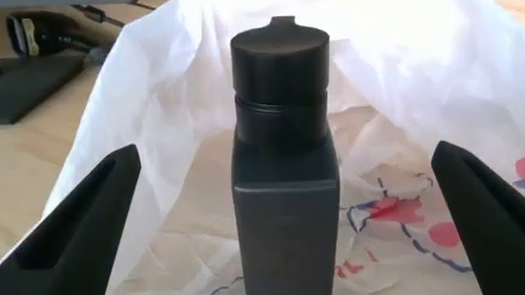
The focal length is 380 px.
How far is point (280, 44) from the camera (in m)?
0.111
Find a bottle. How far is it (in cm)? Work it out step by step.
Location: (283, 219)
Edge pixels: (233, 188), (339, 188)
Size in pixels = 339 - 233 = 106 px
Real size ≈ 3.2 cm
Distance = focal length × real size / size in pixels = 380 × 3.2 / 106 = 11.5 cm
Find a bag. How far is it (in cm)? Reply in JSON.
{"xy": [413, 90], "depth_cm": 22.6}
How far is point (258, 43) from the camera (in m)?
0.113
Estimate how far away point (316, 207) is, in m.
0.116
